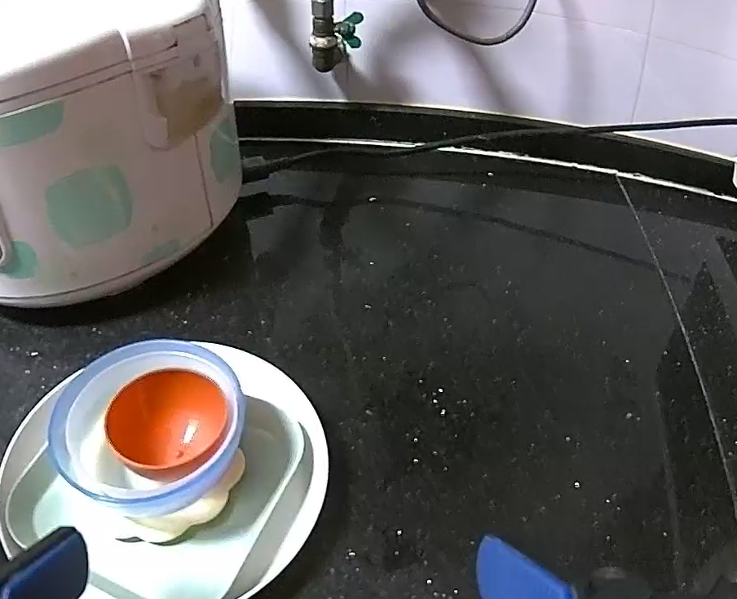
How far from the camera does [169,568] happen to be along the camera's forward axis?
274mm

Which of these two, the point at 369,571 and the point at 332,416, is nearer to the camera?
the point at 369,571

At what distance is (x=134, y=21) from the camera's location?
0.324 m

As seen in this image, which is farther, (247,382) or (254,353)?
(254,353)

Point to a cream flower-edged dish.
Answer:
(177,534)

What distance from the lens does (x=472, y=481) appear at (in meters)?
0.328

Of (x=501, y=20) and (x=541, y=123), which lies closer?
(x=501, y=20)

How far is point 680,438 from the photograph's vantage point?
0.353m

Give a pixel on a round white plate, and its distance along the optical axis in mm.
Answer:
(307, 495), 299 mm

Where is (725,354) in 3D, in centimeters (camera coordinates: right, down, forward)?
(27.6, 3.1, 41.4)

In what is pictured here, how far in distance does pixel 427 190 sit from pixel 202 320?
0.246m

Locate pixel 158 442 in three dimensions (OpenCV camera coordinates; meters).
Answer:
(-0.109, 0.074, 0.303)

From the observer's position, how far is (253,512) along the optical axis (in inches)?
11.82

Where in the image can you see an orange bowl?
(165, 434)

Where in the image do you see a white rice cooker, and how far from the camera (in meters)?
(71, 178), 0.345 meters

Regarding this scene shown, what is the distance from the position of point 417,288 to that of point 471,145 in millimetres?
243

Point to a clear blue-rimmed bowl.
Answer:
(87,467)

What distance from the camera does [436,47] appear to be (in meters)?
0.581

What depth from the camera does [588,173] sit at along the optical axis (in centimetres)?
61.1

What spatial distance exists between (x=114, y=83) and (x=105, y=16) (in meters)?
0.044

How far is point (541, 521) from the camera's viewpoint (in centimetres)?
31.0

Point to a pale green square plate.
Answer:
(63,512)

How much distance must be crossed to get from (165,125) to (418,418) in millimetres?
243
